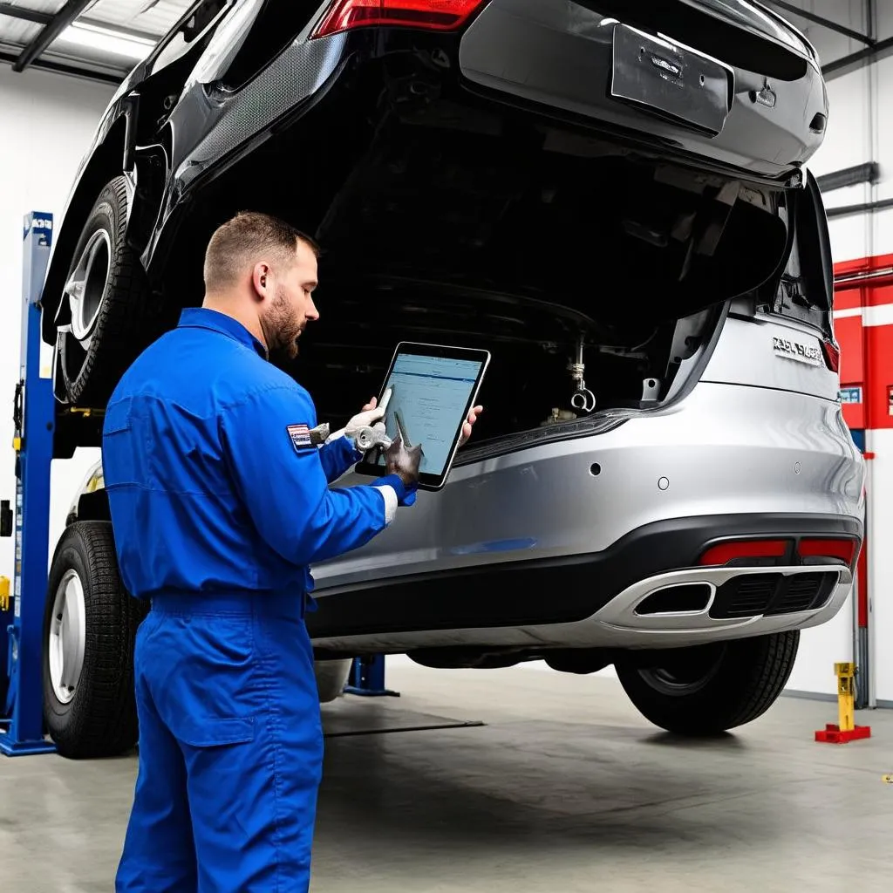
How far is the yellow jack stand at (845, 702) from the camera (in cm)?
532.0
